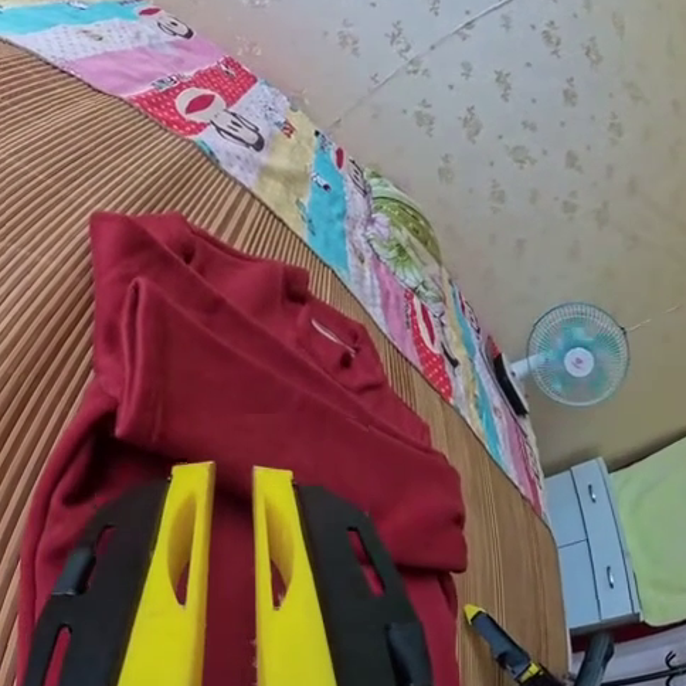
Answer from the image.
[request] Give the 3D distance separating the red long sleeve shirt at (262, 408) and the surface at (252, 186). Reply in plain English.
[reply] 40.6 cm
